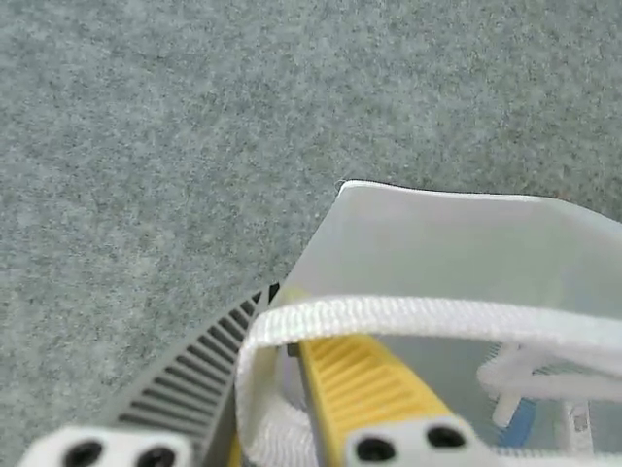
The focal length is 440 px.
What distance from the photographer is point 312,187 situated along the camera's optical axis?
27.1cm

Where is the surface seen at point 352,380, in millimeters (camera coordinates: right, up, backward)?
(8, -23, -67)

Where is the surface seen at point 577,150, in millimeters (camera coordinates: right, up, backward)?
(187, 52, -296)

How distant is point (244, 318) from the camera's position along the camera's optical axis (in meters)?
0.084

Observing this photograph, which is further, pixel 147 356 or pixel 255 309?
pixel 147 356

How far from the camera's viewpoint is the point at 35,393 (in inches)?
9.85

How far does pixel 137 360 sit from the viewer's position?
0.257m

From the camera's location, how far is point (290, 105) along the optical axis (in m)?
0.268

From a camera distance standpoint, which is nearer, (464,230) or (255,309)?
(255,309)

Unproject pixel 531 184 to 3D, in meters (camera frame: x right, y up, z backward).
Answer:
(0.153, 0.029, -0.292)

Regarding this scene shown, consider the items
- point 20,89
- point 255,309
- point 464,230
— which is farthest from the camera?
point 20,89

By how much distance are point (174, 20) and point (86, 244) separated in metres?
0.139

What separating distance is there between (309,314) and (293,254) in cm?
18.6

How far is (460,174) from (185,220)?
0.577 feet

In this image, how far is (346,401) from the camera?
63mm

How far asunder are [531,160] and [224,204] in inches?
7.98

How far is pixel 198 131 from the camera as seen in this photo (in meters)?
0.261

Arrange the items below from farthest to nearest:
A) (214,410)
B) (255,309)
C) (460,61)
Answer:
(460,61)
(255,309)
(214,410)

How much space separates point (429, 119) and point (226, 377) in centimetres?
25.0

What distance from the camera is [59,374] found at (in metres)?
0.252

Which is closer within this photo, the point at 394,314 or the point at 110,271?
the point at 394,314

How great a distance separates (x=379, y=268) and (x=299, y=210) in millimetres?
86

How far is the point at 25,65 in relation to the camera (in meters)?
0.248
